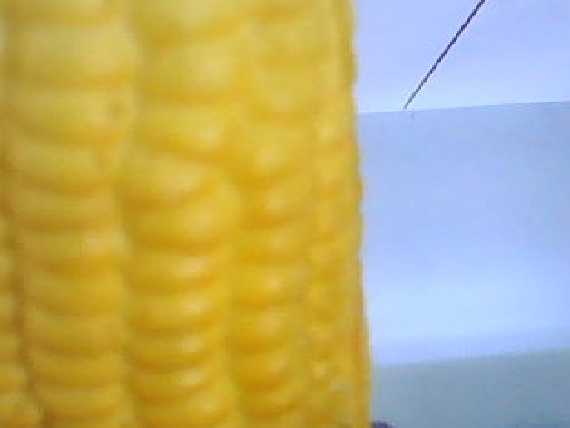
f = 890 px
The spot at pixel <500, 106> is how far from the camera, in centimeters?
Approximately 111.5 cm
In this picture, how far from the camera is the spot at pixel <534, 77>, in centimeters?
Approximately 99.0 cm
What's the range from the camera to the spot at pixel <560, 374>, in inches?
Approximately 41.8 in
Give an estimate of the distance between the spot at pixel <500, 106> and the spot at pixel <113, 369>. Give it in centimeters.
Approximately 108.0 cm
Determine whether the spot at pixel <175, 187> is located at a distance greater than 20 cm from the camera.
Nope
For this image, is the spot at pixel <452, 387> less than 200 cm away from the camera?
Yep
